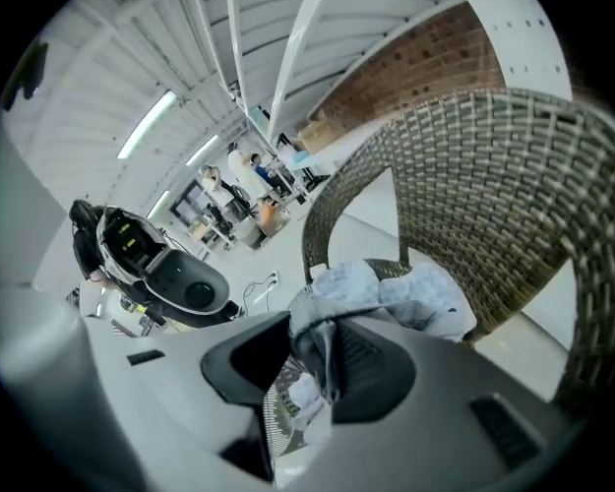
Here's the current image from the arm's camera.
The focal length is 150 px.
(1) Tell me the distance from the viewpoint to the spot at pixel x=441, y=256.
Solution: 8.1 inches
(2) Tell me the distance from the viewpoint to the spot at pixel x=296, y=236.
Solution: 66.1 inches
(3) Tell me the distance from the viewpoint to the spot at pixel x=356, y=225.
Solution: 45.8 inches
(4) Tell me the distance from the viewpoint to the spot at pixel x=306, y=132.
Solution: 36.0 inches
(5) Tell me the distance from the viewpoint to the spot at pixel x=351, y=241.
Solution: 42.2 inches
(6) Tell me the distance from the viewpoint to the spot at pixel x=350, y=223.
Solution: 48.4 inches
